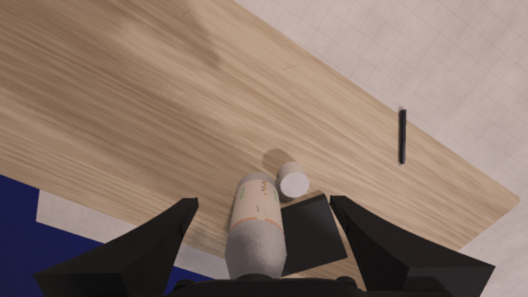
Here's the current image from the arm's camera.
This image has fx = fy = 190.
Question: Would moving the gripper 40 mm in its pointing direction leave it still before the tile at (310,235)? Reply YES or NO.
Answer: YES

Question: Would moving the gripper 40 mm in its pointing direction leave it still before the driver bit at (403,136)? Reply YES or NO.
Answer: YES

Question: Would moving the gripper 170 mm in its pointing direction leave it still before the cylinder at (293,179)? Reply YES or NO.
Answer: NO

